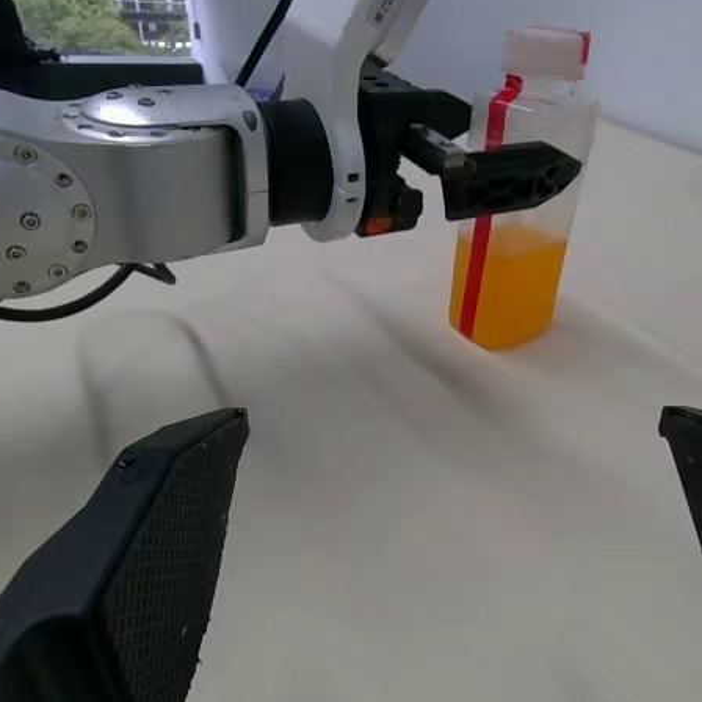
In image coordinates where y increases downward, which object has the smaller y value: the bottle located at 511,254 or the cap located at 538,50?
the cap
If the image centre were the origin and the x-axis pointed left, would the bottle located at 511,254's x value be negative or positive?
negative
